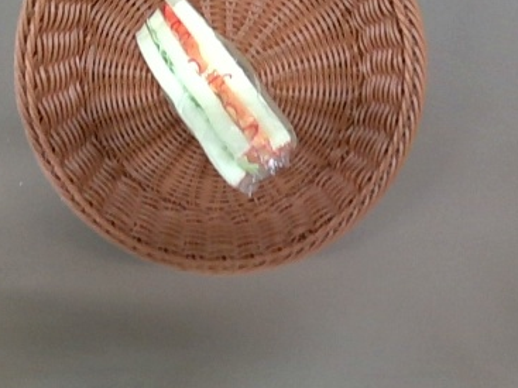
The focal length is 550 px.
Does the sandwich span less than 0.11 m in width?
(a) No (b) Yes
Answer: (b) Yes
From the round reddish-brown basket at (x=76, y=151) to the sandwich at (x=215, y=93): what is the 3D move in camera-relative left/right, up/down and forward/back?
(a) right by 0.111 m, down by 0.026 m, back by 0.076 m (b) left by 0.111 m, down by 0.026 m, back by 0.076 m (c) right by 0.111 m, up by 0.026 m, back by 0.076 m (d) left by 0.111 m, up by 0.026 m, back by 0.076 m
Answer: (c) right by 0.111 m, up by 0.026 m, back by 0.076 m
